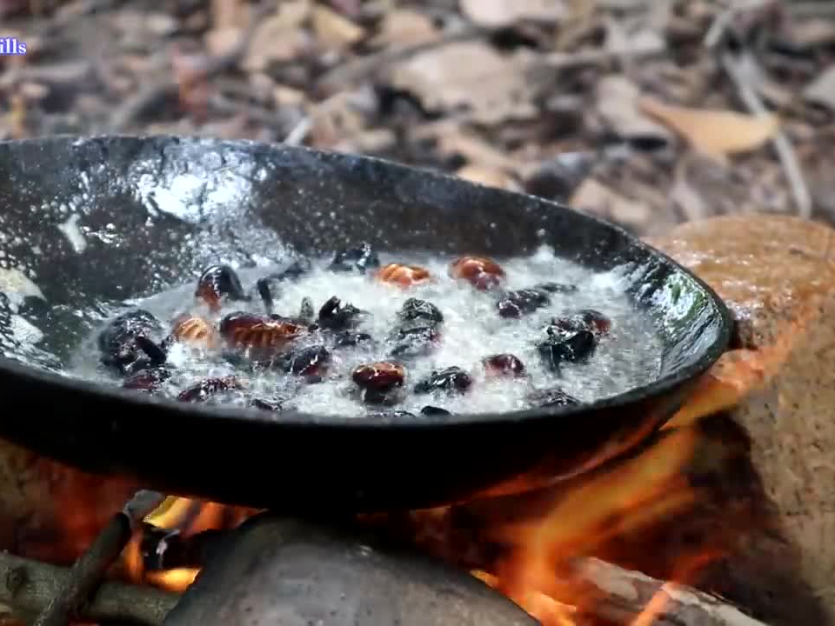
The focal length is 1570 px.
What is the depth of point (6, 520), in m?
0.566
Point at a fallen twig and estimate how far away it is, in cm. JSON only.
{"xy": [778, 136], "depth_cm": 91.5}
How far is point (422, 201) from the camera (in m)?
0.590
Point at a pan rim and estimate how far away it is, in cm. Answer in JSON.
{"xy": [250, 415], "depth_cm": 39.3}
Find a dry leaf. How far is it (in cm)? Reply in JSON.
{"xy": [468, 83], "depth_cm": 93.7}
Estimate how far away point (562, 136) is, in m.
0.916
